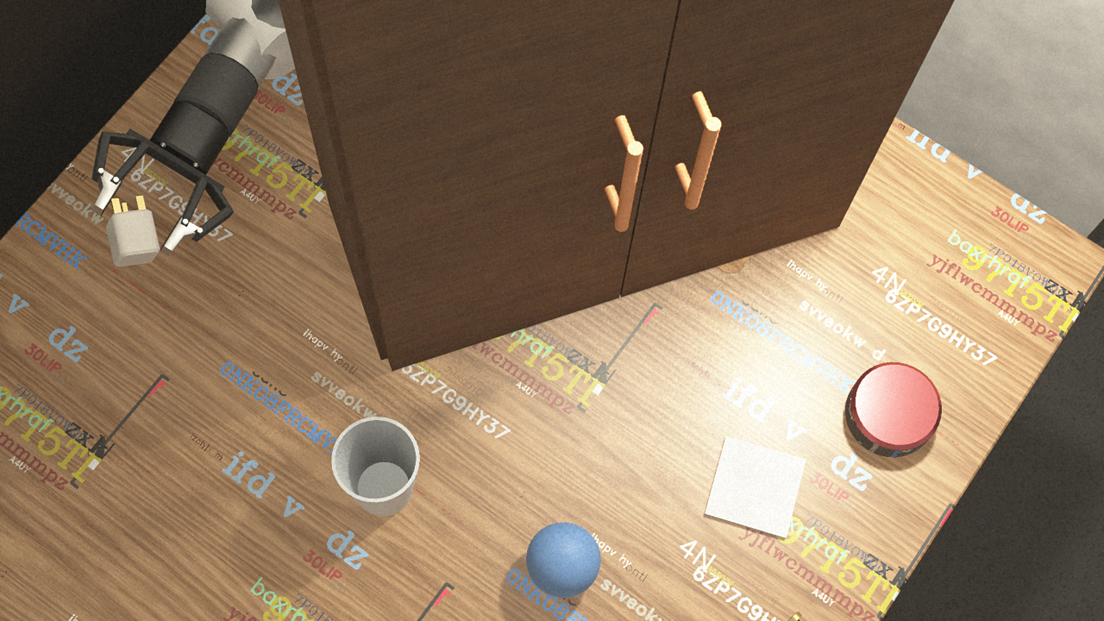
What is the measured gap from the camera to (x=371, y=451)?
1.488 metres

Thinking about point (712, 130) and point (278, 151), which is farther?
point (278, 151)

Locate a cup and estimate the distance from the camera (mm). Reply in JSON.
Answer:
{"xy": [377, 464], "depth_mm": 1516}

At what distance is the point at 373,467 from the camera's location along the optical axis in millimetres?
1515

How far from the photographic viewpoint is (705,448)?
1535mm

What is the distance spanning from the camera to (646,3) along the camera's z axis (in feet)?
3.417

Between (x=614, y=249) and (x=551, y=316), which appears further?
(x=551, y=316)

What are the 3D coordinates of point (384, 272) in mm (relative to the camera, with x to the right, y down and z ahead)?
(-134, -30, 1311)

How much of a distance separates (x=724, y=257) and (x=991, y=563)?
83.5cm

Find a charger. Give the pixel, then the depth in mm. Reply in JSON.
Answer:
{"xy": [132, 234], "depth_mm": 1459}

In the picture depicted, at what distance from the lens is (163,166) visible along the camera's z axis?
1.614 meters

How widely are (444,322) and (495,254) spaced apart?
0.439 feet

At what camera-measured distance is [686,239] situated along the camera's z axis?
1488 mm

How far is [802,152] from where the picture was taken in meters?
1.383

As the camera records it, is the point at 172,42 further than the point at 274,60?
Yes

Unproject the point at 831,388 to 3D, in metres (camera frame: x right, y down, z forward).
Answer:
(0.266, 0.074, 1.558)

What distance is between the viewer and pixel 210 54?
1.541 meters

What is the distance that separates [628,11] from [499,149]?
170 mm

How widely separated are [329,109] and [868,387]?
0.668m
